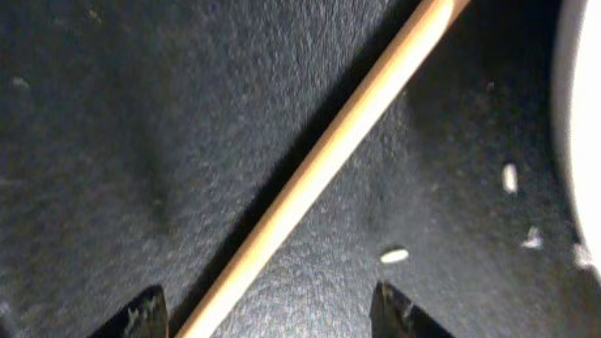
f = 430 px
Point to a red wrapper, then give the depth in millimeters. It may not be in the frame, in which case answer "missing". missing
